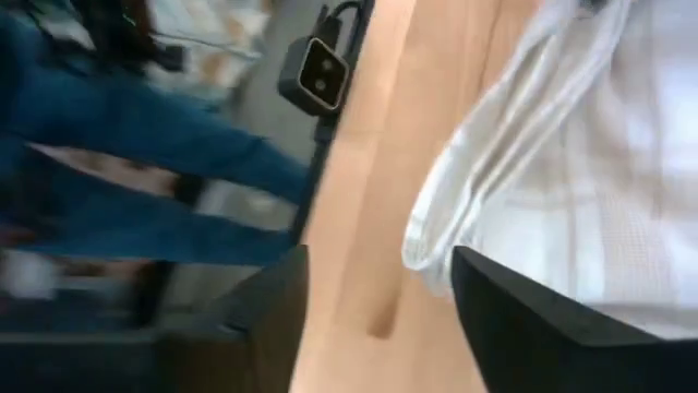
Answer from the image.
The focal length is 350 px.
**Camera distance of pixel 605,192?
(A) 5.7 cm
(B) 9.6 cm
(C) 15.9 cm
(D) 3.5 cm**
(C) 15.9 cm

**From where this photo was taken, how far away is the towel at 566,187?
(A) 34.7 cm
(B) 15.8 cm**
(B) 15.8 cm

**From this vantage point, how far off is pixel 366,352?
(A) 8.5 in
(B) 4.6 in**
(A) 8.5 in

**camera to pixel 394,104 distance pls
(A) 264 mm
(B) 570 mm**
(A) 264 mm

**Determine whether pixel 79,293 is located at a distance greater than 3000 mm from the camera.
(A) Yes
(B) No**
(B) No

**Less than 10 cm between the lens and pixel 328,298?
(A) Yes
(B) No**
(B) No

